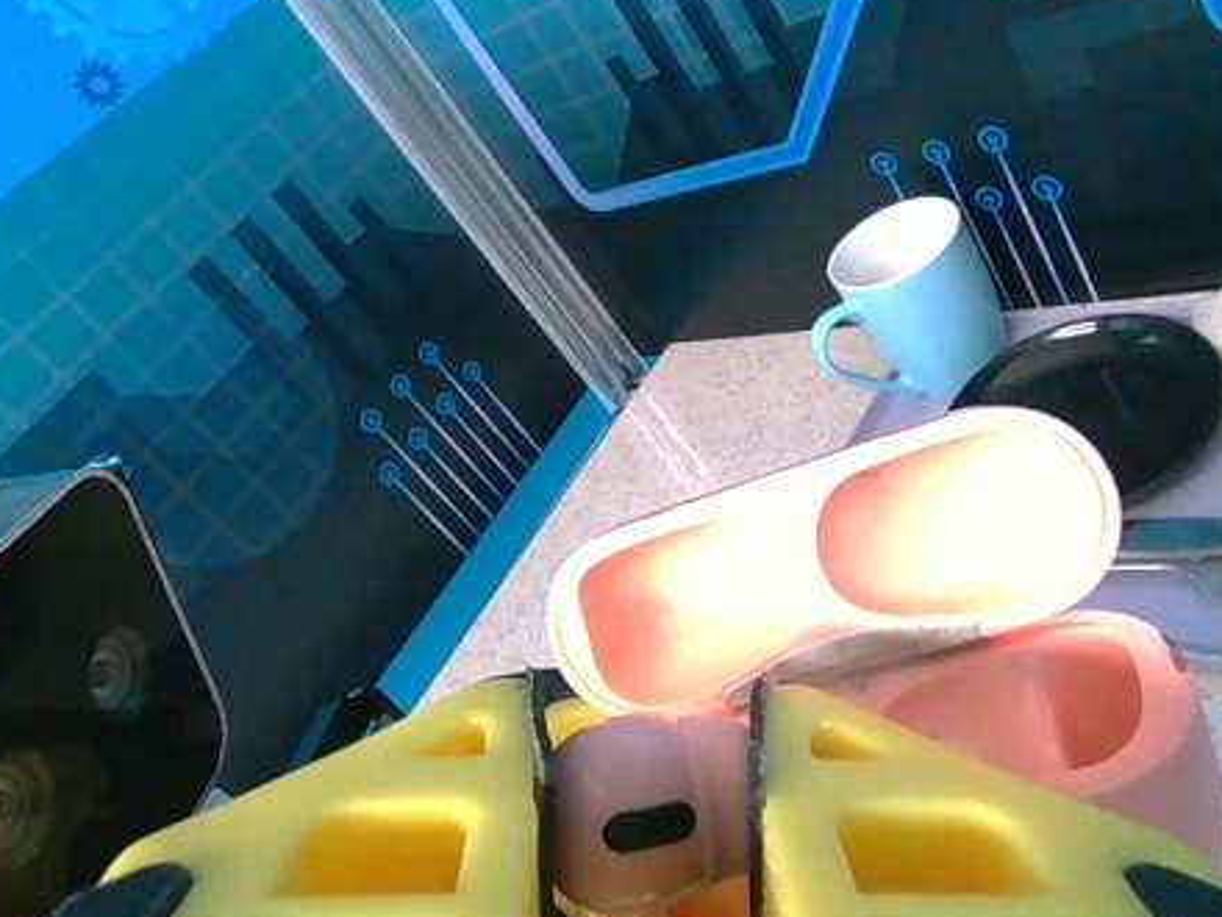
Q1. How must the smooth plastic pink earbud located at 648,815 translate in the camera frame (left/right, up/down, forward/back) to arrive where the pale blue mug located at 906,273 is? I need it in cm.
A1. 14.9 cm right, then 7.6 cm up, then 52.2 cm forward.

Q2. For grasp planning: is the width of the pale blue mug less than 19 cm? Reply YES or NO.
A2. YES.

